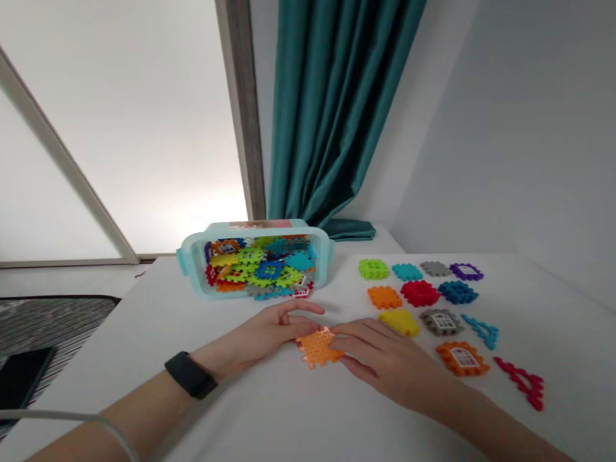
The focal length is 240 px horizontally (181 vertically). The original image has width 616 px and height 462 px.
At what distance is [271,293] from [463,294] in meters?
0.36

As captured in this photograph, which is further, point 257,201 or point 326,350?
point 257,201

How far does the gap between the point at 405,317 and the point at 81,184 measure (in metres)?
1.43

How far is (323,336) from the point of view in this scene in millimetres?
314

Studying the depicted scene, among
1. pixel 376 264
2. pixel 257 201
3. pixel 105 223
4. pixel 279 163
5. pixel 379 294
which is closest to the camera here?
pixel 379 294

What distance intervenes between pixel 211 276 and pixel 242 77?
2.752 feet

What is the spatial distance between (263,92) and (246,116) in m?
0.12

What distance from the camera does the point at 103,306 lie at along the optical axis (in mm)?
631

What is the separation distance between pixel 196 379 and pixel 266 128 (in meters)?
0.97

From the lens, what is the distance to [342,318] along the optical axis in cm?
42.0

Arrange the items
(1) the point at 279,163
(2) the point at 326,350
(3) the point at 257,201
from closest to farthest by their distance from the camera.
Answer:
(2) the point at 326,350, (1) the point at 279,163, (3) the point at 257,201

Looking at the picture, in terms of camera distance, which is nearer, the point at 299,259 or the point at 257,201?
the point at 299,259

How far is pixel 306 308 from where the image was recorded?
346 millimetres

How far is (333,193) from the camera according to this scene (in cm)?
93.8

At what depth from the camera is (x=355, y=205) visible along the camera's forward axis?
1.23m

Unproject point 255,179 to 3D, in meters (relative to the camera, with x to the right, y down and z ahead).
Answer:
(-0.227, -0.297, 1.042)

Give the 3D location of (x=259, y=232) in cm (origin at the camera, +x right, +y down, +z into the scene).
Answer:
(-8.4, 0.3, 41.6)

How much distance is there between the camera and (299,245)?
0.52m

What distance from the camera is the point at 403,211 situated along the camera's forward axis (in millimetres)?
1127

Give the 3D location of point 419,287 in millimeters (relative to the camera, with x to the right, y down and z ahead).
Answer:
(212, 143, 466)

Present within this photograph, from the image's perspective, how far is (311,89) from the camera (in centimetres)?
69.4

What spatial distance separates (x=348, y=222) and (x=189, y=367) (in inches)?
42.65

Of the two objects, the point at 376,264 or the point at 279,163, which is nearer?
the point at 376,264
